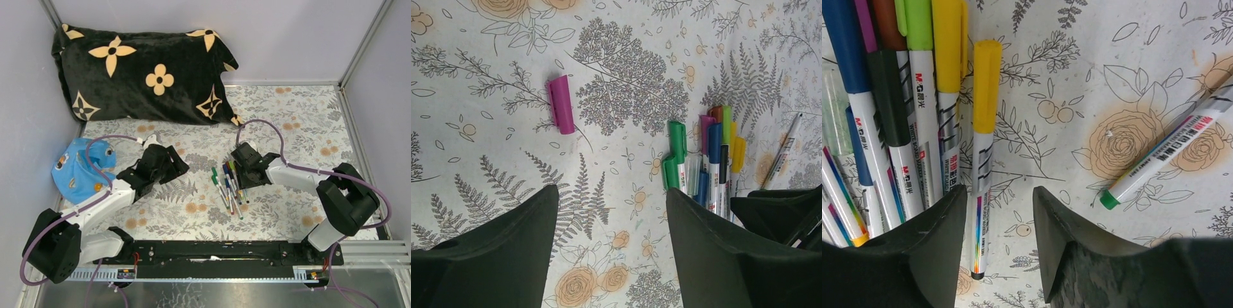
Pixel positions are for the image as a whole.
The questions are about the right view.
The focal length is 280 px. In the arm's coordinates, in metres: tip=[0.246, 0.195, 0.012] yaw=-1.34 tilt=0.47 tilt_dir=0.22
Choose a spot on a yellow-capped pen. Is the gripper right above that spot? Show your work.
Yellow-capped pen: pixel (987, 77)
Going straight down, the gripper lands at: (999, 183)
Offset right in the picture ≈ -0.004 m
Offset up in the picture ≈ 0.060 m
Picture right, in the arm's axes = (cos(yaw), sin(yaw)) = (cos(-1.34), sin(-1.34)) = (0.229, -0.973)
Picture up, in the arm's axes = (-sin(yaw), cos(yaw)) = (0.973, 0.229)
Move = offset right × picture right + offset up × picture up = -0.004 × (0.229, -0.973) + 0.060 × (0.973, 0.229) = (0.057, 0.018) m
New position = tip + move = (0.246, 0.195) + (0.057, 0.018) = (0.303, 0.213) m
Distance to move = √(0.057² + 0.018²) = 0.060 m
Lined up (within 0.02 m)? 0.060 ≥ 0.02, so no
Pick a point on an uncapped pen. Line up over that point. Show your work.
Uncapped pen: pixel (1188, 128)
Going straight down, the gripper lands at: (999, 183)
Offset right in the picture ≈ 0.095 m
Offset up in the picture ≈ 0.033 m
Picture right, in the arm's axes = (cos(yaw), sin(yaw)) = (cos(-1.34), sin(-1.34)) = (0.229, -0.973)
Picture up, in the arm's axes = (-sin(yaw), cos(yaw)) = (0.973, 0.229)
Move = offset right × picture right + offset up × picture up = 0.095 × (0.229, -0.973) + 0.033 × (0.973, 0.229) = (0.054, -0.085) m
New position = tip + move = (0.246, 0.195) + (0.054, -0.085) = (0.300, 0.110) m
Distance to move = √(0.054² + (-0.085)²) = 0.101 m
Already lined up (within 0.02 m)? 0.101 ≥ 0.02, so no
